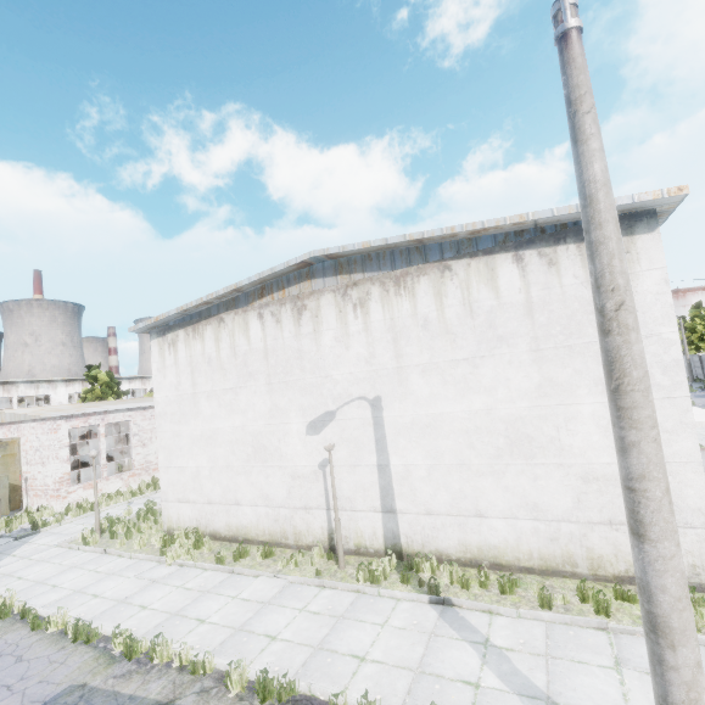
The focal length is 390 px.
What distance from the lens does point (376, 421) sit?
11162 millimetres

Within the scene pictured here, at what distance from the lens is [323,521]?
1183 cm

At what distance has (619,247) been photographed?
4.10 meters

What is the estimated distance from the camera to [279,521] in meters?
12.5

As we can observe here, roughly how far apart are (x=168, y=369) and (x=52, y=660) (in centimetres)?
910

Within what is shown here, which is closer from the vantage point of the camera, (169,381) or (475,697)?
(475,697)

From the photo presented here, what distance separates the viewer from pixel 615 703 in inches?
224

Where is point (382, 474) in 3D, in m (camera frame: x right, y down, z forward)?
(0.85, 3.45, 11.04)

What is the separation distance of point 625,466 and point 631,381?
0.88 metres

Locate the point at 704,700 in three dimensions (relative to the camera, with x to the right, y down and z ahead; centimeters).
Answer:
(327, 324, 368)

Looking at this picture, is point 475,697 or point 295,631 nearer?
point 475,697

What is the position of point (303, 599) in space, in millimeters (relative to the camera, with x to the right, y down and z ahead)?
(-1170, 5905, 9271)

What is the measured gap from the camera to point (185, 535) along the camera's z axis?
1393cm

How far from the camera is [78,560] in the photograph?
1318cm

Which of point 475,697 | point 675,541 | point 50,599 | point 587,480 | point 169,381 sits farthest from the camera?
point 169,381

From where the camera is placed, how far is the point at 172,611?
931 centimetres

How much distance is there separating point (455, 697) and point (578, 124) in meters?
8.04

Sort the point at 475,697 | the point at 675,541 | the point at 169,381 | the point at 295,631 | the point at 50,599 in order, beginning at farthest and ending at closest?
the point at 169,381
the point at 50,599
the point at 295,631
the point at 475,697
the point at 675,541

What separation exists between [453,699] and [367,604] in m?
3.07

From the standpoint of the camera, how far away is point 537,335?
371 inches

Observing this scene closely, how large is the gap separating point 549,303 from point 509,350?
1.40m

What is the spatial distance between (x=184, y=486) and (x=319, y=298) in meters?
8.81

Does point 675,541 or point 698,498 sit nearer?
point 675,541
